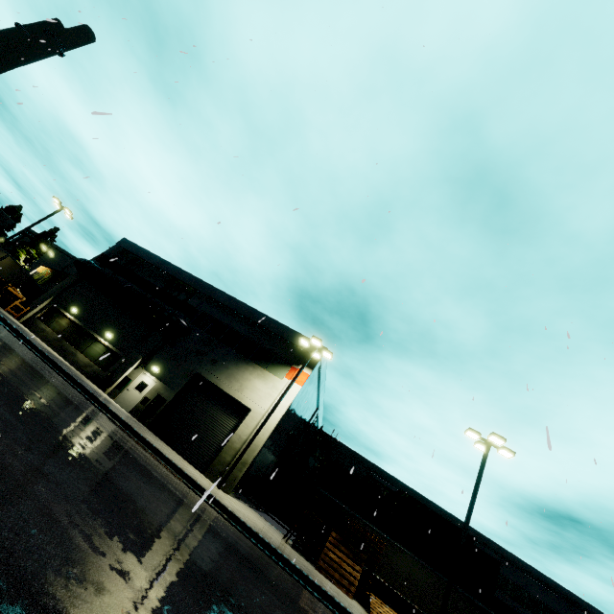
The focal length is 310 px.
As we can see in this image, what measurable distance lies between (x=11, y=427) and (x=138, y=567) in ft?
10.0

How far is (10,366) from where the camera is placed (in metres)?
8.72

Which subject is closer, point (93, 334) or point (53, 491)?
point (53, 491)

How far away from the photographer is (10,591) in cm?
212

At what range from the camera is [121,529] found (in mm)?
4273

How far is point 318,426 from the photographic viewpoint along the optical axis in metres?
36.1

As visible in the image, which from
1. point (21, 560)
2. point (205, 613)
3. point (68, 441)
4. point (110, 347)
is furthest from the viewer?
point (110, 347)

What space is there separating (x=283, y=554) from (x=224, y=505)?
2731 mm

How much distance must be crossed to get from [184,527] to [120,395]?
17.6 meters

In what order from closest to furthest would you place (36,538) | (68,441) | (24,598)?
1. (24,598)
2. (36,538)
3. (68,441)

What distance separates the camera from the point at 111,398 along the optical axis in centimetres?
2077

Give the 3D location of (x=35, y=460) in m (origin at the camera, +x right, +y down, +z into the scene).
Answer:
(-3.79, 2.15, 4.28)

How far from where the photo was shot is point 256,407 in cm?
2025

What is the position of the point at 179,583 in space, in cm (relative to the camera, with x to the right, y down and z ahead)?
(-167, 364, 404)

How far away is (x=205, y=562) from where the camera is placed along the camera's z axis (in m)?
5.49

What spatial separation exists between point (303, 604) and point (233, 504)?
7.84m

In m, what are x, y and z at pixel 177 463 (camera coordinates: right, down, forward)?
(-5.54, 6.69, 13.09)

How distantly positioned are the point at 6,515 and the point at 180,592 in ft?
7.49

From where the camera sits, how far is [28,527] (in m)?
2.89

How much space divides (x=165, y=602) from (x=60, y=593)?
1.42 m

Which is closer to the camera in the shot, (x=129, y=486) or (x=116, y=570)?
(x=116, y=570)

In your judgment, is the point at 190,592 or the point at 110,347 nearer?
the point at 190,592

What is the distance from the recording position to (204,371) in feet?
71.6
